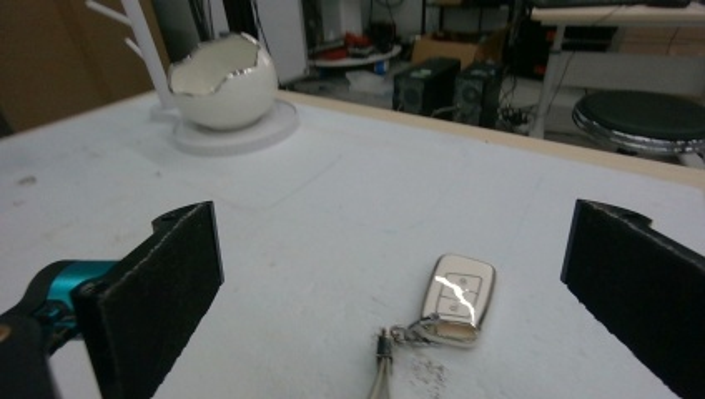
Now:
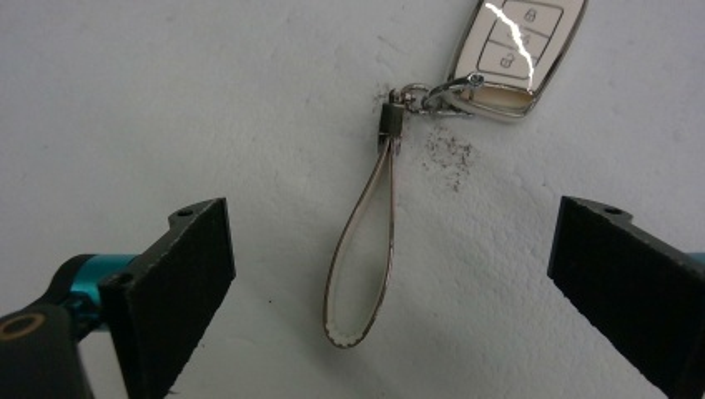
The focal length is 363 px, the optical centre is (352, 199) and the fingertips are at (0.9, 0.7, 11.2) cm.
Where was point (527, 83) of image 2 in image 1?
[470, 320]
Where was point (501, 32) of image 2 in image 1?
[447, 291]
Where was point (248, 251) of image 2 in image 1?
out of view
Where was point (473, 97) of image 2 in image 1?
[437, 331]
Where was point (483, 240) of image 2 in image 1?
out of view
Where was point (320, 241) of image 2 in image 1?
out of view
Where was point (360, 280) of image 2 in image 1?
out of view
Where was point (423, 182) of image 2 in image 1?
[411, 394]
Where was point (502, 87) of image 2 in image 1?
[455, 323]
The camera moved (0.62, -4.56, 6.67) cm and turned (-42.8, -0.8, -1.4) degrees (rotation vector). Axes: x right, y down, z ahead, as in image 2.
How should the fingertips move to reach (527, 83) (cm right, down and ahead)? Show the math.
Match in image 1: (470, 320)
Lens distortion: small
Without the rotation = (470, 320) rotated by (42.8, 0.8, 1.4) degrees = (481, 38)
Shift in x = 481 − 527 = -46 px
Pixels from centre = 481 − 352 = 129 px
Depth = (focal length × move right − pixels from centre × move ahead) ÷ shift = (363 × 0.62 − 129 × 6.67) ÷ (-46) = (225.06 − 860.43) ÷ (-46) = -635.37 ÷ (-46) = 13.8 cm
Right of the camera = (x − centre x) × depth ÷ focal length = (527 − 352) × 13.8 ÷ 363 = 6.7 cm
Down from the camera = (y − centre y) × depth ÷ focal length = (83 − 199) × 13.8 ÷ 363 = -4.4 cm
From the fingertips = (right, down, depth) − fingertips = (6.7, -4.4, 13.8) − (0.9, 0.7, 11.2) = (5.8, -5.1, 2.6) cm
Between the fingers? no
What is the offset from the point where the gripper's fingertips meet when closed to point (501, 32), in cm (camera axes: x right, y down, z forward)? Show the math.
Match in image 1: (447, 291)
Lens distortion: small
Without the rotation = (447, 291) rotated by (42.8, 0.8, 1.4) degrees = (464, 4)
Shift in x = 464 − 501 = -37 px
Pixels from centre = 464 − 352 = 112 px
Depth = (focal length × move right − pixels from centre × move ahead) ÷ shift = (363 × 0.62 − 112 × 6.67) ÷ (-37) = (225.06 − 747.04) ÷ (-37) = -521.98 ÷ (-37) = 14.1 cm
Right of the camera = (x − centre x) × depth ÷ focal length = (501 − 352) × 14.1 ÷ 363 = 5.8 cm
Down from the camera = (y − centre y) × depth ÷ focal length = (32 − 199) × 14.1 ÷ 363 = -6.5 cm
From the fingertips = (right, down, depth) − fingertips = (5.8, -6.5, 14.1) − (0.9, 0.7, 11.2) = (4.9, -7.2, 2.9) cm
Between the fingers? no
